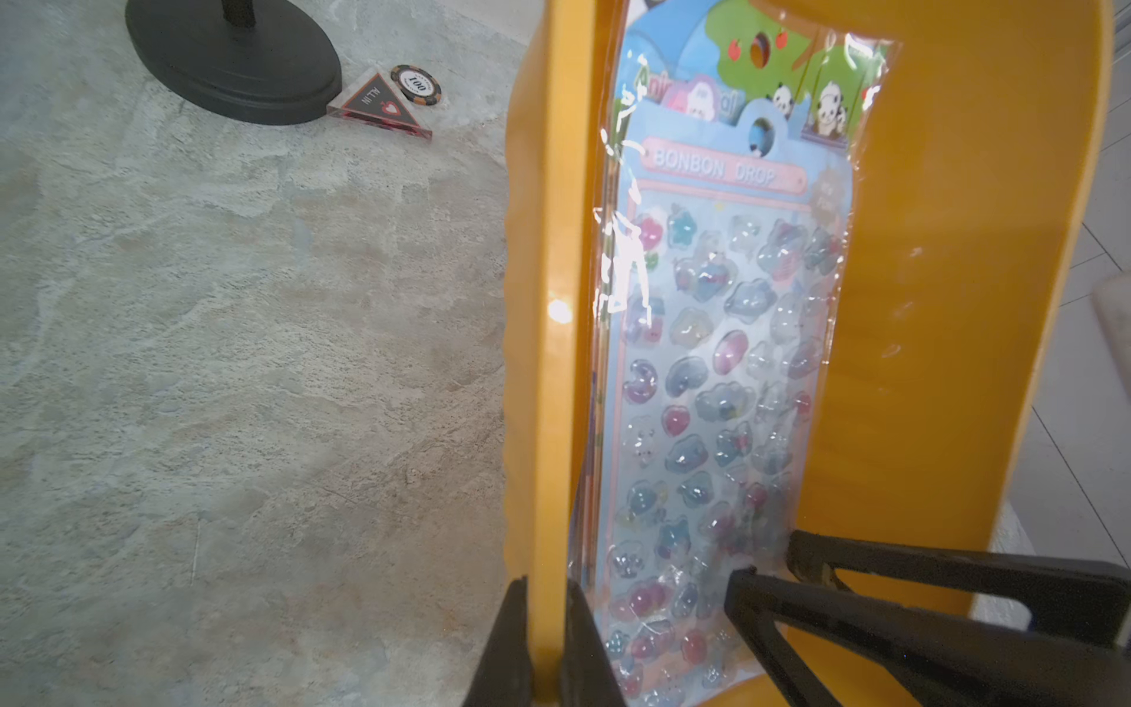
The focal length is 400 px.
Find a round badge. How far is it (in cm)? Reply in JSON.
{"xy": [414, 79], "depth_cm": 31.2}
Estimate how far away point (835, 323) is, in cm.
17.2
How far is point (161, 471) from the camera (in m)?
0.159
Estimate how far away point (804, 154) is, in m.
0.140
